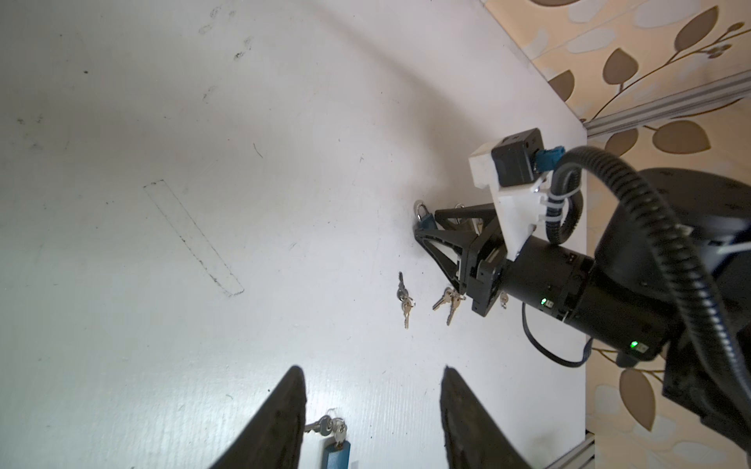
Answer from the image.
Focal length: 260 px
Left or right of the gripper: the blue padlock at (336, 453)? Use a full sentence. In the photo, the blue padlock at (336, 453) is found to the left of the gripper.
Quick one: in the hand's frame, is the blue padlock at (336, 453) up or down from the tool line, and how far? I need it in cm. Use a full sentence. To line the gripper up with the blue padlock at (336, 453) in its own frame, it must move 17.5 centimetres down.
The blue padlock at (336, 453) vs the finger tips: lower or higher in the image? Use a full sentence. In the image, the blue padlock at (336, 453) appears lower than the finger tips.
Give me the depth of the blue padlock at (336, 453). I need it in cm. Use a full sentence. From the viewpoint of this photo, the blue padlock at (336, 453) is 22.8 centimetres away.
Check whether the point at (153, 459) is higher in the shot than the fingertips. No.
